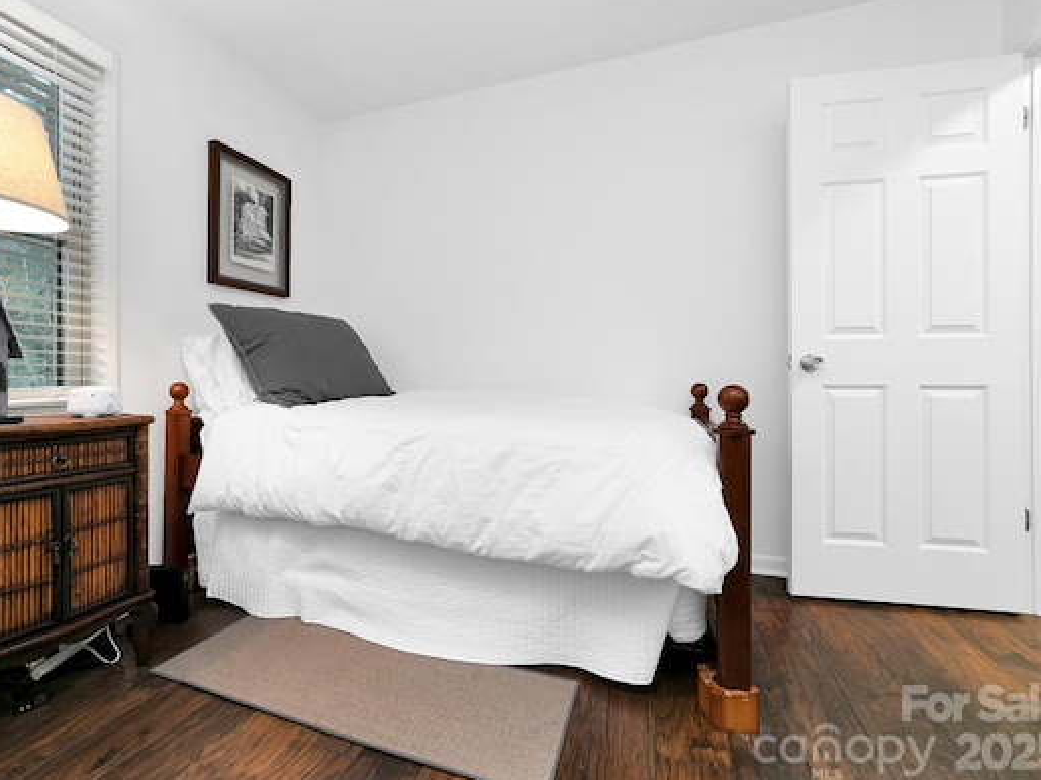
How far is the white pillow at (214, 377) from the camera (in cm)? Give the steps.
Endpoints: (193, 336), (227, 411)
Real span: about 31.3 cm
Apparent span = sqrt((227 - 193)^2 + (411 - 336)^2) = 82 px
Focal length: about 580 px
Distance from the camera = focal length * real span / apparent span = 580 * 31.3 / 82 = 221.4 cm
